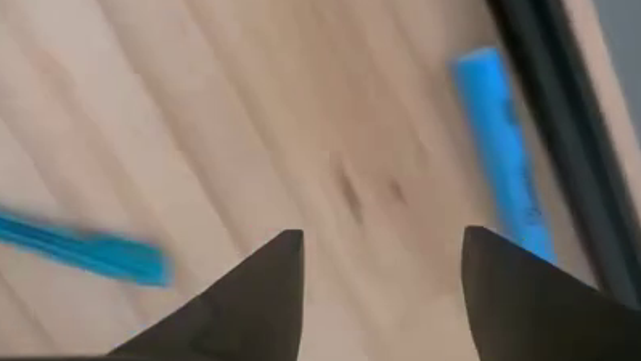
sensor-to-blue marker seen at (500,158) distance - 8 inches
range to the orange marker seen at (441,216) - no orange marker in view
